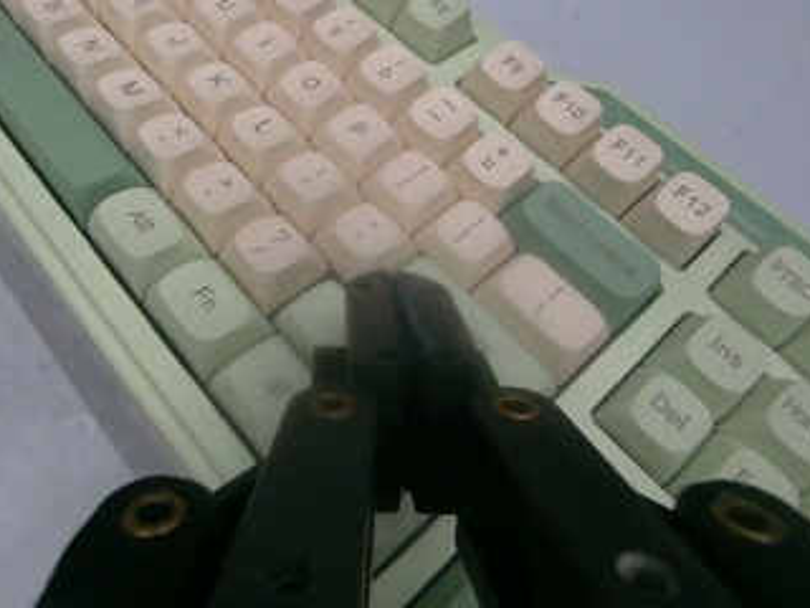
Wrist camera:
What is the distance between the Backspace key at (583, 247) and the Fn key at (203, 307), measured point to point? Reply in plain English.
The actual distance between the Backspace key at (583, 247) and the Fn key at (203, 307) is close to 3.3 in.
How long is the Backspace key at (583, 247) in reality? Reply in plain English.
Measured end to end, the Backspace key at (583, 247) is approximately 1.4 in.
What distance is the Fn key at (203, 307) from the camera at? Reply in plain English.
The Fn key at (203, 307) sits 4.3 in from the camera.
